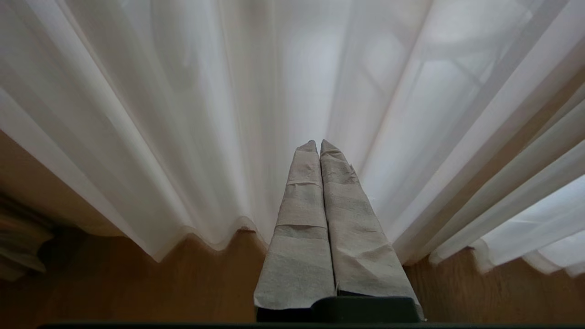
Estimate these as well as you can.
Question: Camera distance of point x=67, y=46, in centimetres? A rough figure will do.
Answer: 64 cm

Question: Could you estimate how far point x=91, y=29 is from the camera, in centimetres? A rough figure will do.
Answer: 63 cm

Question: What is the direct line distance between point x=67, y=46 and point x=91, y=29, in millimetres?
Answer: 70 mm

